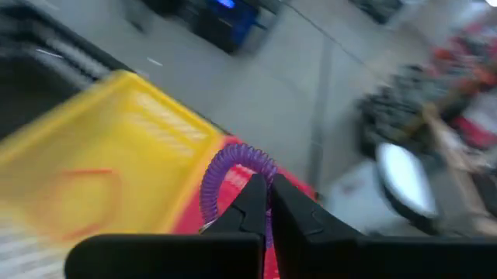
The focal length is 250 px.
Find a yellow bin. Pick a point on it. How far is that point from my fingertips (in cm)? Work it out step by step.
Where the fingertips would meet: at (271, 183), depth ≈ 10.9 cm
Yellow bin: at (104, 163), depth ≈ 23.5 cm
Ahead = object depth − fingertip depth = 23.5 − 10.9 = 12.6 cm
Right of the fingertips ≈ -14.4 cm
Down from the fingertips ≈ 0.3 cm
Total distance = √(ahead² + right² + down²) = √(12.6² + (-14.4)² + 0.3²) = 19.1 cm
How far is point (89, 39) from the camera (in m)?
1.590
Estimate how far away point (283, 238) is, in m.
0.078
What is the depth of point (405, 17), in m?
4.554
